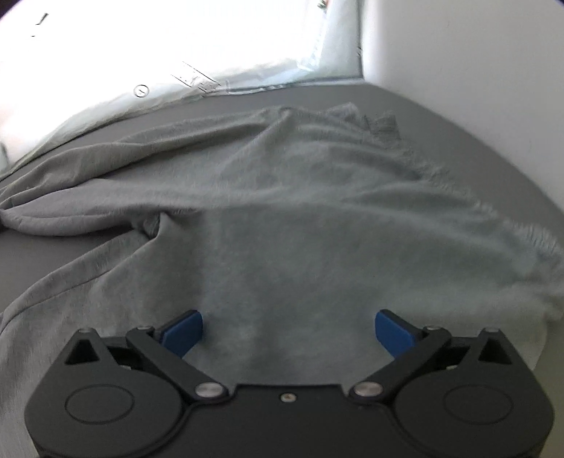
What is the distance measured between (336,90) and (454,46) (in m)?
0.275

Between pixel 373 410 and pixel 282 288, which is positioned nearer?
pixel 373 410

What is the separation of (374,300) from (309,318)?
0.157 feet

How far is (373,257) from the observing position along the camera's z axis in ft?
0.652

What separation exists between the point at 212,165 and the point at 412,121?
0.336m

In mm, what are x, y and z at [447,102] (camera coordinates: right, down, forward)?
(305, -244, 402)

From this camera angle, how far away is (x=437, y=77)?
0.397 meters

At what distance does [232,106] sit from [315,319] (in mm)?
438

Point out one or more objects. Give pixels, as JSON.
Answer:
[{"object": "grey shirt", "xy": [285, 218]}]

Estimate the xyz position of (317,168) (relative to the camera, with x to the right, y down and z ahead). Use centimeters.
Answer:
(3.6, -6.2, 27.5)

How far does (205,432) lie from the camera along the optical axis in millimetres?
40

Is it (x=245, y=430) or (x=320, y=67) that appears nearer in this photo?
(x=245, y=430)

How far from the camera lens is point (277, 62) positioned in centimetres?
50.7

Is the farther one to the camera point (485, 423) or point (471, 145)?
point (471, 145)

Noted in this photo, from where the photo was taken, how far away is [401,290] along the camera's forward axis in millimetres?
180

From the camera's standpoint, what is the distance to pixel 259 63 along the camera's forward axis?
497mm

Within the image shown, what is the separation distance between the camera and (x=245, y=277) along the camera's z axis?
0.641ft

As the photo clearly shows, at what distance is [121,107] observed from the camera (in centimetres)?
44.2
